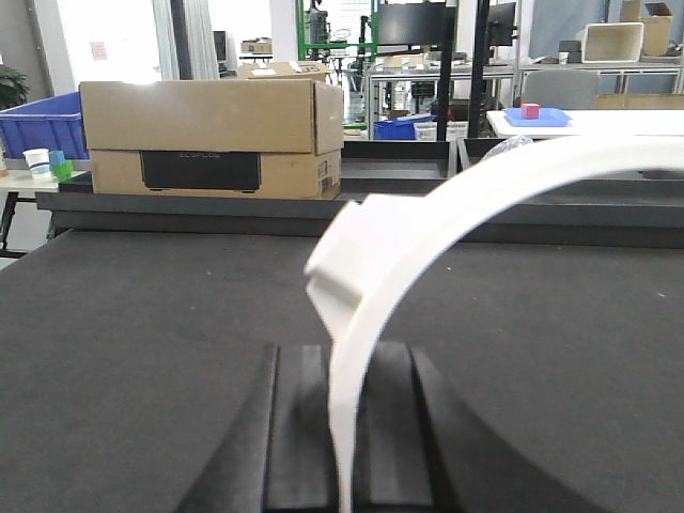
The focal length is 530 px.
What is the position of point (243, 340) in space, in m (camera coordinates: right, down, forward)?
(-0.128, 0.133, 0.692)

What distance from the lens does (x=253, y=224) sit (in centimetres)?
101.4

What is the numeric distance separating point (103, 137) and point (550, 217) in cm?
83.9

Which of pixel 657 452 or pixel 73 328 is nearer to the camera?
pixel 657 452

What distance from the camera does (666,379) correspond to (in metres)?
0.589

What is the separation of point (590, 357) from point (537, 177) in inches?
24.39

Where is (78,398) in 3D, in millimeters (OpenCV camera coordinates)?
(-295, 180, 600)

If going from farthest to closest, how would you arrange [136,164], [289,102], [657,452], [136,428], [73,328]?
[136,164]
[289,102]
[73,328]
[136,428]
[657,452]

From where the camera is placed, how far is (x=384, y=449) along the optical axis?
0.263ft

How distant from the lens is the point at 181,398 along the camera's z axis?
1.943ft

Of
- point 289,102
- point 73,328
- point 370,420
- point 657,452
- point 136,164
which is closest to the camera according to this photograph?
point 370,420

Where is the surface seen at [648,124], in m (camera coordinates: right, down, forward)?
(1.131, -0.421, 1.960)

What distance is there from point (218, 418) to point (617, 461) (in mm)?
390

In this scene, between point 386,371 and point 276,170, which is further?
point 276,170

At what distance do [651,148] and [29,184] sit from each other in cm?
173.4

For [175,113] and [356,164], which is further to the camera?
[356,164]

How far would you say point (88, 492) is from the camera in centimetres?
47.9

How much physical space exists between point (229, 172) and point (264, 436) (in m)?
0.960

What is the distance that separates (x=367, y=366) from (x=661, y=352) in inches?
26.41

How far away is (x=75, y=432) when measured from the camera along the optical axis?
550mm

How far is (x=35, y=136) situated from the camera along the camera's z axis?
1637 mm

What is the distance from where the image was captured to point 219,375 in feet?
2.054

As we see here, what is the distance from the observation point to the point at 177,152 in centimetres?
101.1
